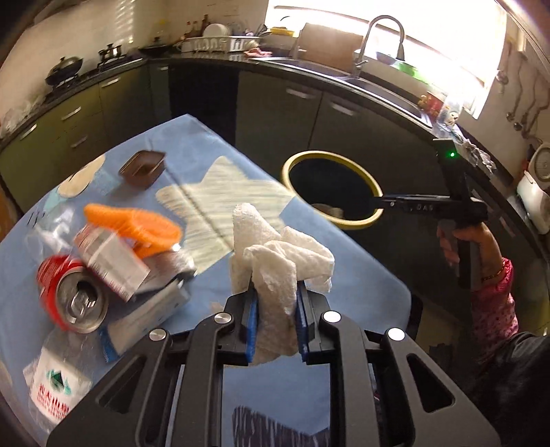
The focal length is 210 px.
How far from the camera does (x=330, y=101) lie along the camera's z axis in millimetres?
642

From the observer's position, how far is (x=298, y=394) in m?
0.157

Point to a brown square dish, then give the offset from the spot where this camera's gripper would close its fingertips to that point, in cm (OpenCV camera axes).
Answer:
[143,168], offset (-21.7, -13.2, 16.6)

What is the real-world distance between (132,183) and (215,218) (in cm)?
16.3

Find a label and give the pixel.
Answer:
(51, 378)

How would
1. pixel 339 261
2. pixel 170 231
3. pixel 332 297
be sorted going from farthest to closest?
1. pixel 339 261
2. pixel 332 297
3. pixel 170 231

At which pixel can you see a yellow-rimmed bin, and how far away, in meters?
(330, 189), 0.557 meters

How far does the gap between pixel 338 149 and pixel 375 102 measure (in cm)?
25.0

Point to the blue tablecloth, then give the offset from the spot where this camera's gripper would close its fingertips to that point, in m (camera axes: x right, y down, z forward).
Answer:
(192, 151), offset (-0.149, -0.175, 0.224)

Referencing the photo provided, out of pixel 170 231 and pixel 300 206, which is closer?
pixel 170 231

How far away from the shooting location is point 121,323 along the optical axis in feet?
0.495

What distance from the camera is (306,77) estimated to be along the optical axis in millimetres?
618

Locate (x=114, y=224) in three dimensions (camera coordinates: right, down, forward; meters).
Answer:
(-0.134, -0.002, 0.142)

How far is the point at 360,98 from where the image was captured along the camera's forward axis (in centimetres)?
56.9

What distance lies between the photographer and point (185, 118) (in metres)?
0.396

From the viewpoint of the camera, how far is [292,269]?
0.097 meters

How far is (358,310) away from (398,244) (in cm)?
79.3

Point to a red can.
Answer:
(68, 292)

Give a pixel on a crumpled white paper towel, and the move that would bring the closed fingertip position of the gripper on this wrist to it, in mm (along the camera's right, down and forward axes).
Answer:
(275,261), offset (1, -18, -31)

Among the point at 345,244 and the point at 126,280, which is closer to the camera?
the point at 126,280

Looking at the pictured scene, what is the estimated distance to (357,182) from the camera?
0.498m

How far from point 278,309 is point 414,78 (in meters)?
1.296

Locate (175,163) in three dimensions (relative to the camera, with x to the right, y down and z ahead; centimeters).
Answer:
(-17.0, -10.9, 32.8)
